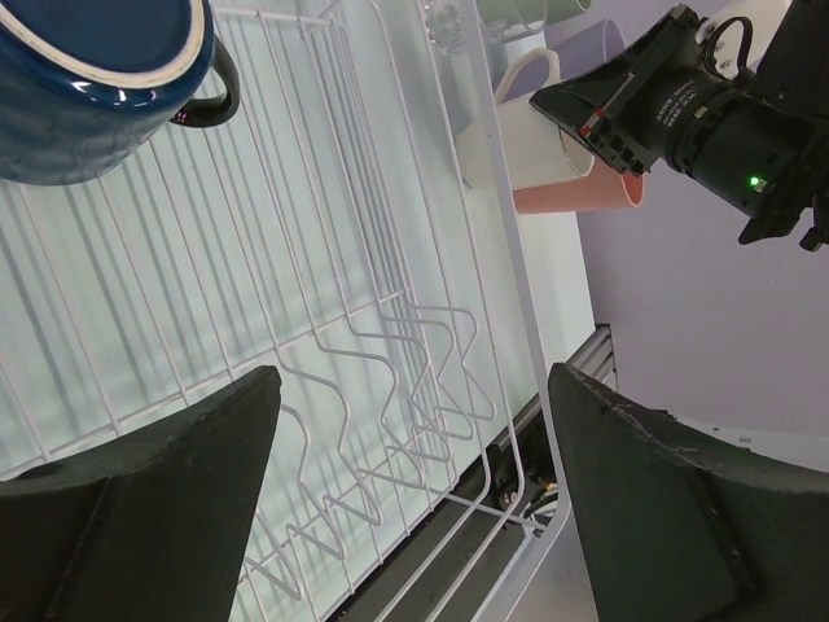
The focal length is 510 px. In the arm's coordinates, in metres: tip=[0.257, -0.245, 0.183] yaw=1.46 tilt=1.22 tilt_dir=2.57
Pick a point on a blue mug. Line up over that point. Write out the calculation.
Blue mug: at (96, 71)
Where the gripper would land: (152, 375)
Gap right in the image ≈ -0.066 m
Gap up in the image ≈ 0.091 m
Image right, in the arm's axes = (cos(yaw), sin(yaw)) = (cos(1.46), sin(1.46)) = (0.111, 0.994)
Image up, in the arm's axes = (-sin(yaw), cos(yaw)) = (-0.994, 0.111)
Move = gap right * image right + gap up * image up = -0.066 * (0.111, 0.994) + 0.091 * (-0.994, 0.111) = (-0.098, -0.056) m
New position = tip + move = (0.257, -0.245) + (-0.098, -0.056) = (0.159, -0.301) m
Distance to move = sqrt((-0.098)^2 + (-0.056)^2) = 0.113 m
Lined up to begin with (within 0.02 m)? 0.113 >= 0.02, so no
